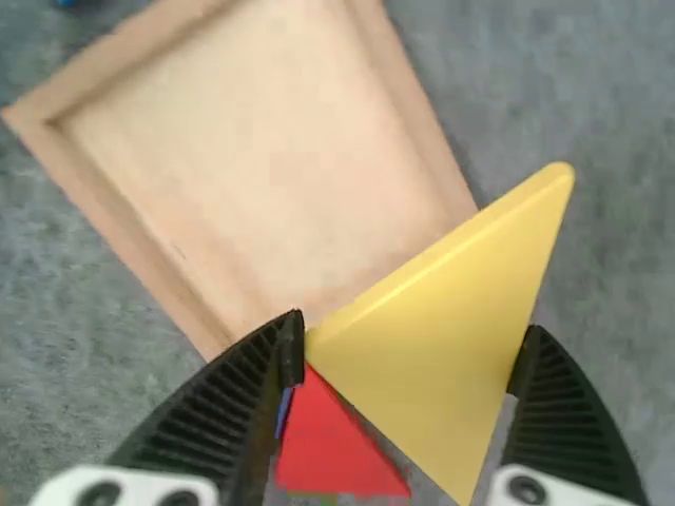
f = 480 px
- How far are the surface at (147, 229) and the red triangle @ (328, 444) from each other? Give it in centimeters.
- Roughly 12.6 cm.
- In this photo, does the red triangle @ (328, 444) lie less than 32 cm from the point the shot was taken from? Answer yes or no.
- Yes.
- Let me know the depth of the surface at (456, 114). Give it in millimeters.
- Roughly 172 mm.
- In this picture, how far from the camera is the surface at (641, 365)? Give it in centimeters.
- Roughly 22.1 cm.
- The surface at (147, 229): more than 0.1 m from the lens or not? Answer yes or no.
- Yes.
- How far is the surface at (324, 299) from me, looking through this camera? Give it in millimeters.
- Roughly 196 mm.
